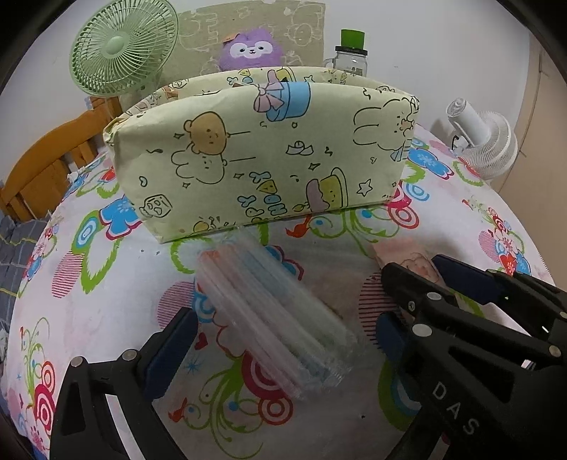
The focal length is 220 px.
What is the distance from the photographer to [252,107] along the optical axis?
0.086 m

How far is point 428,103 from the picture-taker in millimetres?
508

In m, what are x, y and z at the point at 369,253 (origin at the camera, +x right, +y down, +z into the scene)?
(0.058, 0.004, 0.143)

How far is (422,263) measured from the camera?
12.7 cm

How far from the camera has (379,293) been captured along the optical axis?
0.409 feet

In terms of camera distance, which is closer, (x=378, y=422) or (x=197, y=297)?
(x=378, y=422)

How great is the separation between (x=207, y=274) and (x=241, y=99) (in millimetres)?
103

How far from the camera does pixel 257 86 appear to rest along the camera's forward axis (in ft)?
0.268

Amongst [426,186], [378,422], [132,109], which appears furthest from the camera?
[426,186]

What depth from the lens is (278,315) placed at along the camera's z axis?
113 mm

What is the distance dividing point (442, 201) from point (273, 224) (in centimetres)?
17.8

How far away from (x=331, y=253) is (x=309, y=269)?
0.76 inches

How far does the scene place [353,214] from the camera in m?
0.168

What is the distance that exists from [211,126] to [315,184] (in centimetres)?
7.5

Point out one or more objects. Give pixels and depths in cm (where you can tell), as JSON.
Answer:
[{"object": "green desk fan", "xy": [122, 50]}, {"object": "pale green cartoon-print fabric bin", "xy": [262, 152], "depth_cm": 10.8}, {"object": "wooden chair", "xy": [46, 166]}, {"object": "purple plush toy", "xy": [250, 50]}]

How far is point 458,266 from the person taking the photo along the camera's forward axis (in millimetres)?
107

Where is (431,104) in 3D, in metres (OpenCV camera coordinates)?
(0.509, -0.502, 0.508)
